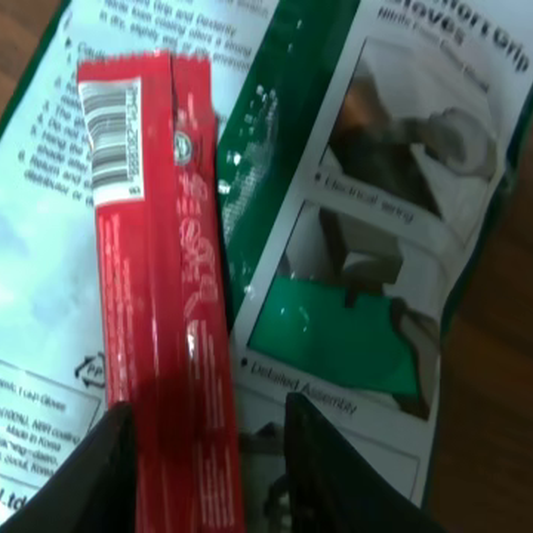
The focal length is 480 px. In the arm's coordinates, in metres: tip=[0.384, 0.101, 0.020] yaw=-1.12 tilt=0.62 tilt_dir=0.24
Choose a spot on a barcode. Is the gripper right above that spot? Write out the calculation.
Barcode: pixel (108, 98)
Going straight down, the gripper lands at: (192, 435)
Offset right in the image ≈ -0.021 m
Offset up in the image ≈ 0.074 m
Image right, in the arm's axes = (cos(yaw), sin(yaw)) = (cos(-1.12), sin(-1.12)) = (0.436, -0.900)
Image up, in the arm's axes = (-sin(yaw), cos(yaw)) = (0.900, 0.436)
Move = offset right × image right + offset up × image up = -0.021 × (0.436, -0.900) + 0.074 × (0.900, 0.436) = (0.057, 0.051) m
Target = tip + move = (0.384, 0.101) + (0.057, 0.051) = (0.441, 0.152) m
Length of the move = √(0.057² + 0.051²) = 0.076 m
Lined up (within 0.02 m)? 0.076 ≥ 0.02, so no
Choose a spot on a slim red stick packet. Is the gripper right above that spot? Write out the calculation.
Slim red stick packet: pixel (145, 91)
Going straight down, the gripper lands at: (192, 435)
Offset right in the image ≈ -0.012 m
Offset up in the image ≈ 0.076 m
Image right, in the arm's axes = (cos(yaw), sin(yaw)) = (cos(-1.12), sin(-1.12)) = (0.436, -0.900)
Image up, in the arm's axes = (-sin(yaw), cos(yaw)) = (0.900, 0.436)
Move = offset right × image right + offset up × image up = -0.012 × (0.436, -0.900) + 0.076 × (0.900, 0.436) = (0.063, 0.044) m
Target = tip + move = (0.384, 0.101) + (0.063, 0.044) = (0.447, 0.145) m
Length of the move = √(0.063² + 0.044²) = 0.077 m
Lined up (within 0.02 m)? 0.077 ≥ 0.02, so no
